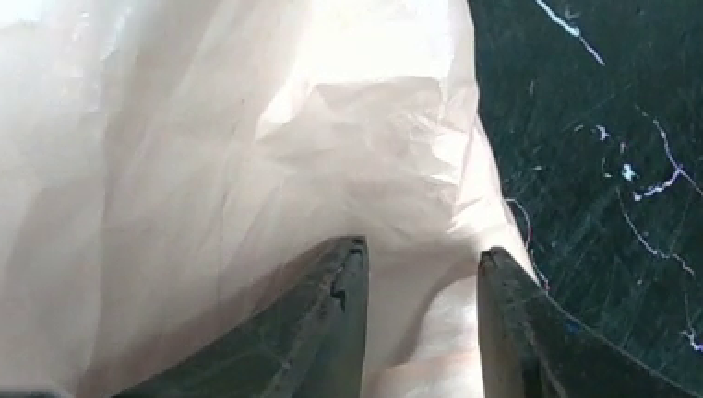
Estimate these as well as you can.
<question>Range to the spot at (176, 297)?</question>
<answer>132 mm</answer>
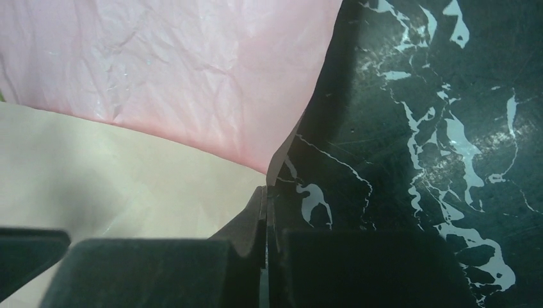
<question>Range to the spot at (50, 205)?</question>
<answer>271 mm</answer>
